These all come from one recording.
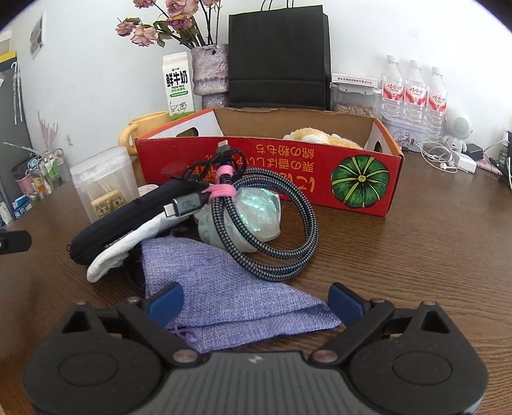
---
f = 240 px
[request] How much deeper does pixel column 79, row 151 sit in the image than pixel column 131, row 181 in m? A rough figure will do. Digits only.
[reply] 0.97
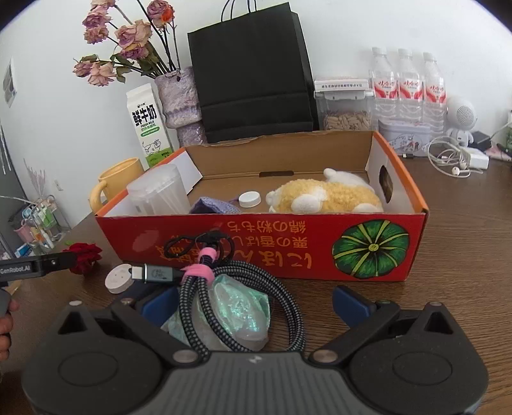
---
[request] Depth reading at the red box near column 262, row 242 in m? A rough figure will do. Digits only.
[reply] 0.18
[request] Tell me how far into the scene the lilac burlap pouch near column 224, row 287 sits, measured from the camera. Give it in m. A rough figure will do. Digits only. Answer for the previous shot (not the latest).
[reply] 0.15
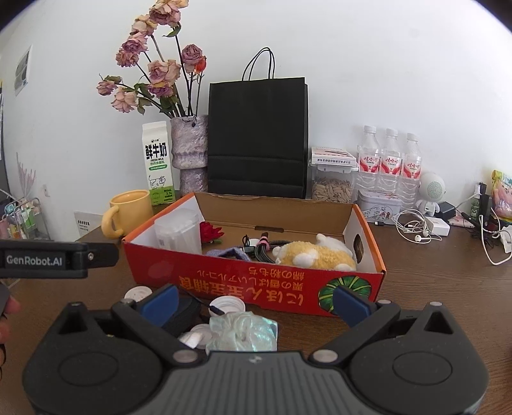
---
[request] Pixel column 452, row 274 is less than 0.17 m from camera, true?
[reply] no
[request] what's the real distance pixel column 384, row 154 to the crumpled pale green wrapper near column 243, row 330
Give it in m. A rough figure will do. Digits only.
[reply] 0.56
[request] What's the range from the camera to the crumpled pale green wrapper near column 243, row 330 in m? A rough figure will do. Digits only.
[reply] 0.18
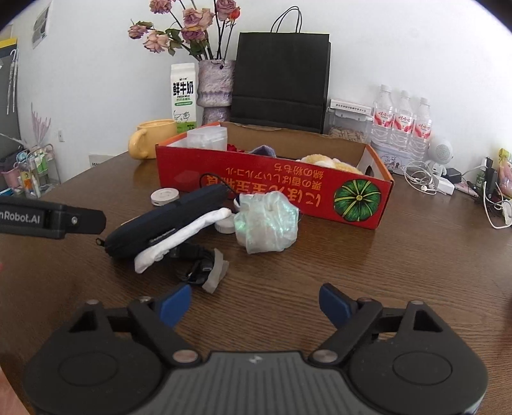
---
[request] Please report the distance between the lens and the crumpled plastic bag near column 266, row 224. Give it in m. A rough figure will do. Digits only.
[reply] 0.21
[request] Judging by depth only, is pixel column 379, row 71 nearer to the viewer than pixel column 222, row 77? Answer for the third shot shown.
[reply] yes
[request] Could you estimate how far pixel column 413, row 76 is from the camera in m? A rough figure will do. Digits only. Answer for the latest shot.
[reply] 0.46
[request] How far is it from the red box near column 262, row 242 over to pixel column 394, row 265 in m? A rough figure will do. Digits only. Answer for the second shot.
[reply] 0.11
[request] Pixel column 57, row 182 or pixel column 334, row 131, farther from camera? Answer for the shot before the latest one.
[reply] pixel column 57, row 182
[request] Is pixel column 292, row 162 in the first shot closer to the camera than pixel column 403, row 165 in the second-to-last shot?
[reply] yes
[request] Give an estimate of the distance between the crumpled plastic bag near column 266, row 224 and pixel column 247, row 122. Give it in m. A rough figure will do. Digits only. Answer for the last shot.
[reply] 0.50
